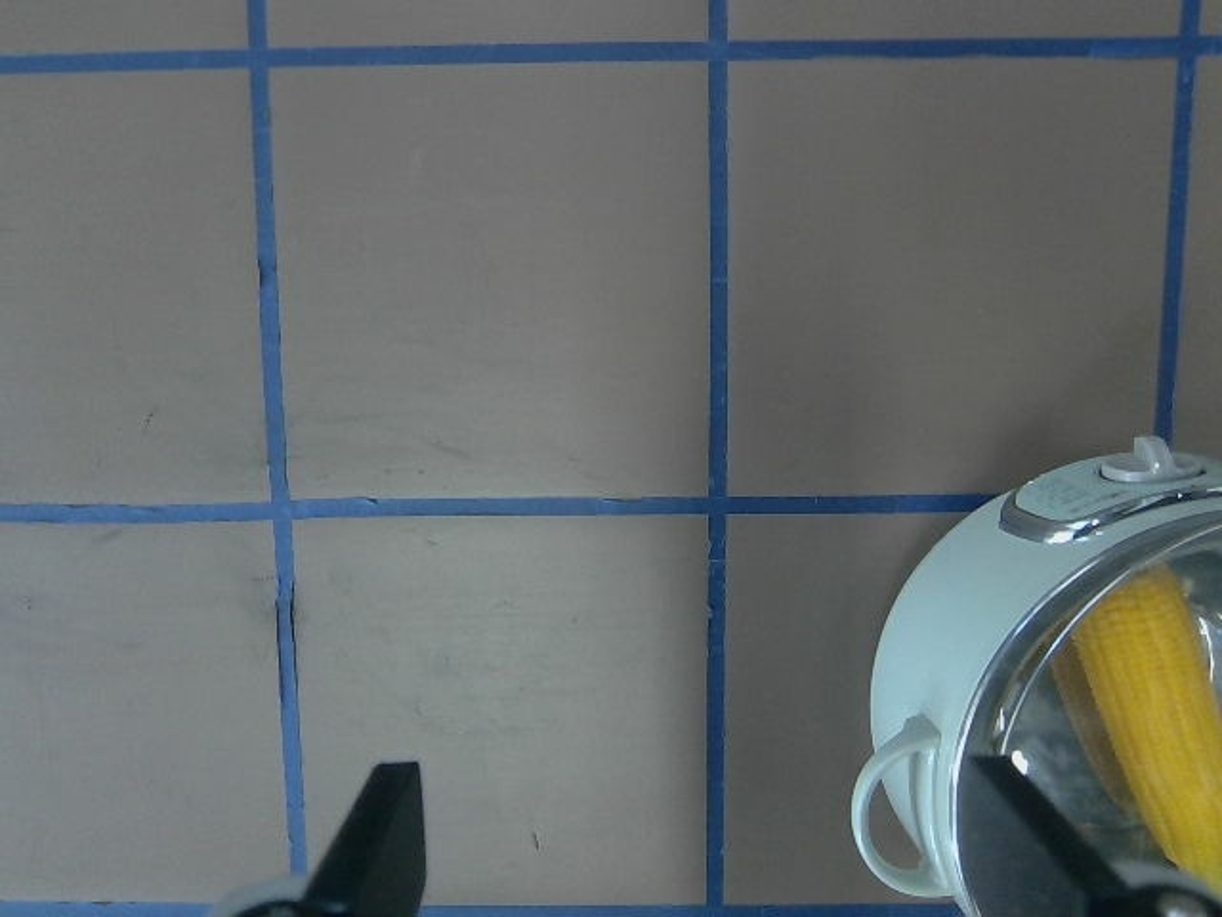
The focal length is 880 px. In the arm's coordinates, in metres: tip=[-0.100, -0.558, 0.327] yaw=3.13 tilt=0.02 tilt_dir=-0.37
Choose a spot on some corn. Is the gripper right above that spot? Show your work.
Corn: at (1138, 640)
Going straight down, the gripper lands at: (651, 507)
Gap right in the image ≈ 0.216 m
Gap up in the image ≈ -0.048 m
Image right, in the arm's axes = (cos(yaw), sin(yaw)) = (cos(3.13), sin(3.13)) = (-1.000, 0.012)
Image up, in the arm's axes = (-sin(yaw), cos(yaw)) = (-0.012, -1.000)
Move = gap right × image right + gap up × image up = 0.216 × (-1.000, 0.012) + (-0.048) × (-0.012, -1.000) = (-0.215, 0.051) m
Target = tip + move = (-0.100, -0.558) + (-0.215, 0.051) = (-0.315, -0.507) m
Distance to move = √((-0.215)² + 0.051²) = 0.221 m
Lined up (within 0.02 m)? 0.221 ≥ 0.02, so no
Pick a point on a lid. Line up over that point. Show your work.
Lid: at (1100, 707)
Going straight down, the gripper lands at: (651, 507)
Gap right in the image ≈ 0.212 m
Gap up in the image ≈ -0.088 m
Image right, in the arm's axes = (cos(yaw), sin(yaw)) = (cos(3.13), sin(3.13)) = (-1.000, 0.012)
Image up, in the arm's axes = (-sin(yaw), cos(yaw)) = (-0.012, -1.000)
Move = gap right × image right + gap up × image up = 0.212 × (-1.000, 0.012) + (-0.088) × (-0.012, -1.000) = (-0.211, 0.091) m
Target = tip + move = (-0.100, -0.558) + (-0.211, 0.091) = (-0.311, -0.467) m
Distance to move = √((-0.211)² + 0.091²) = 0.230 m
Already lined up (within 0.02 m)? 0.230 ≥ 0.02, so no
